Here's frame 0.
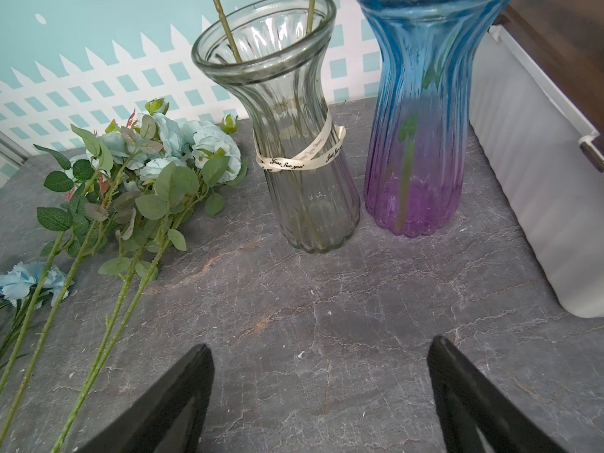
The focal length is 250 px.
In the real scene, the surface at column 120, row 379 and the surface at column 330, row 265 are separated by 263 mm, point to point.
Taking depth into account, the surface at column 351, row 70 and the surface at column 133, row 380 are 544 mm apart.
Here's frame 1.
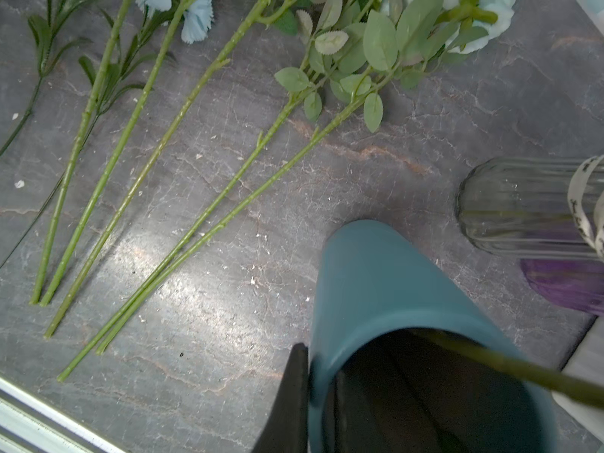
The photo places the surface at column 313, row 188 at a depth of 283 mm.
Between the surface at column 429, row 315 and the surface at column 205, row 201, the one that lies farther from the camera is the surface at column 205, row 201.
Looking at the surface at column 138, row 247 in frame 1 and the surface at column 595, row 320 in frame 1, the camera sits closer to the surface at column 138, row 247 in frame 1.
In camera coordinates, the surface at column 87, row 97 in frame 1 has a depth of 257 mm.
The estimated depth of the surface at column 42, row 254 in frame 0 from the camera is 388 mm.
